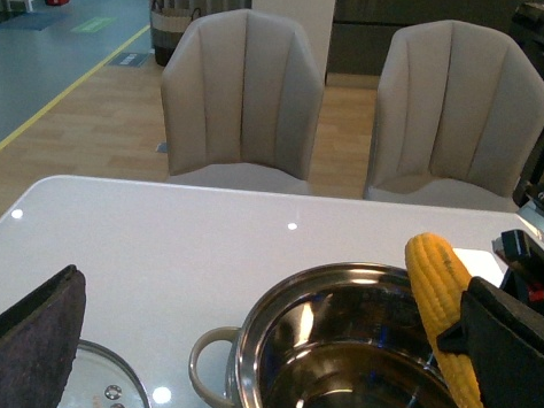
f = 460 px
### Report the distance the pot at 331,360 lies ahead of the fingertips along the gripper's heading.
About 8.4 in along the axis.

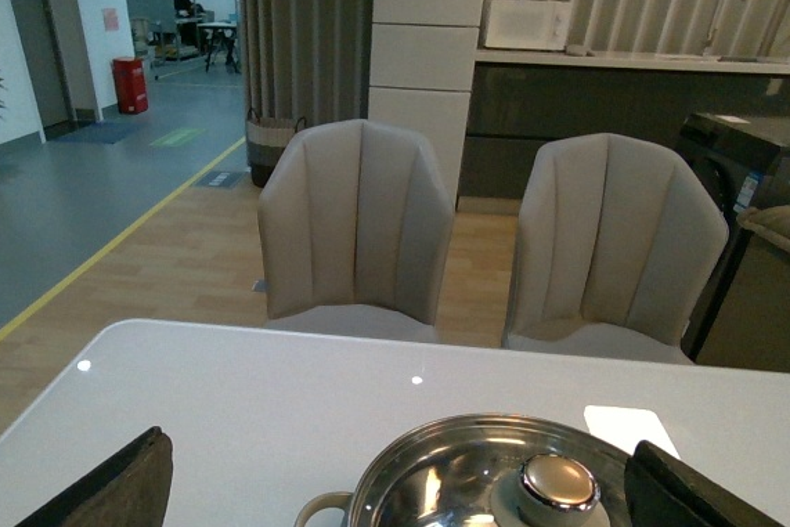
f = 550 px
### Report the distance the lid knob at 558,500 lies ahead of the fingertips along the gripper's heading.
About 5.7 in along the axis.

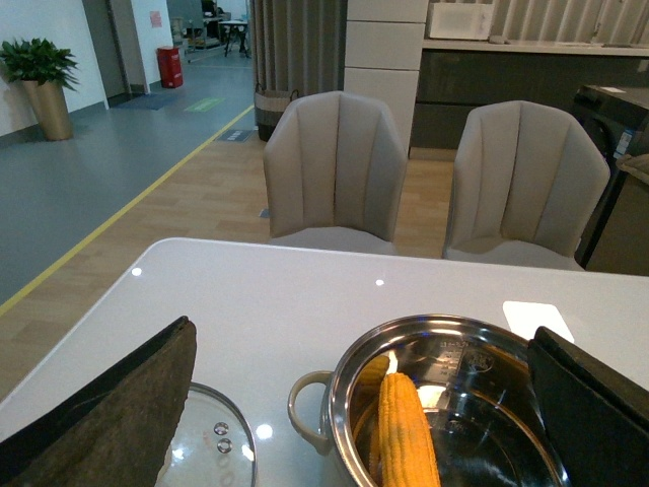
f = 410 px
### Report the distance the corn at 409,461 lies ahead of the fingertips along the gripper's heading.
About 4.2 in along the axis.

